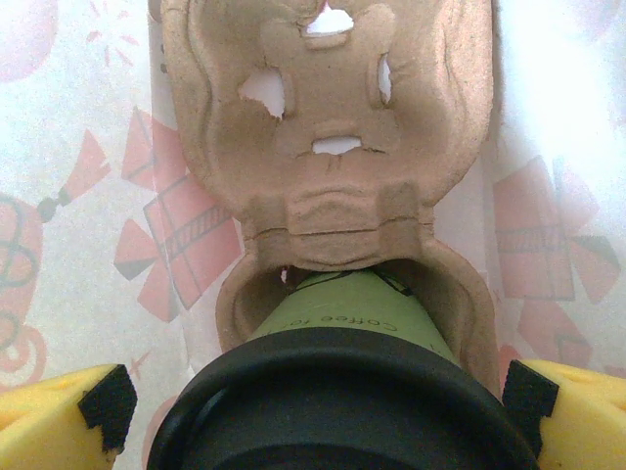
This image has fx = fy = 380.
Of the spot at pixel <124, 405> and the spot at pixel <552, 214>, nearest the camera position is the spot at pixel <124, 405>.
Along the depth axis, the spot at pixel <476, 182> lies beyond the spot at pixel <554, 408> by 117 mm.
The direct distance between the spot at pixel <124, 405> and the spot at pixel <531, 424> works out to 94 mm.
